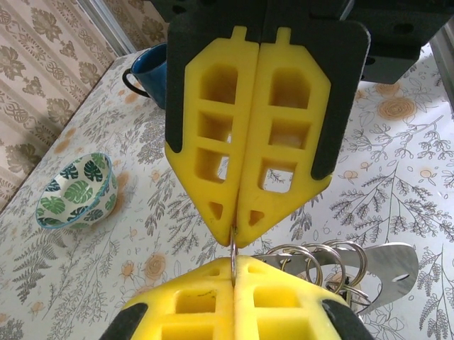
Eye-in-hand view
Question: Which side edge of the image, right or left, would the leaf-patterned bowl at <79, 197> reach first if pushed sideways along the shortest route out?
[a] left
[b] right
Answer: a

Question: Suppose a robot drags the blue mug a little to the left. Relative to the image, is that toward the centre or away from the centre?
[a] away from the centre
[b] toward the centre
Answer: a

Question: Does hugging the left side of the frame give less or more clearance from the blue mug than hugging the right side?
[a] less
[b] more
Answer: a

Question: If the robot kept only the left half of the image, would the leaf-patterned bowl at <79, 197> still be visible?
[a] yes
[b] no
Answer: a

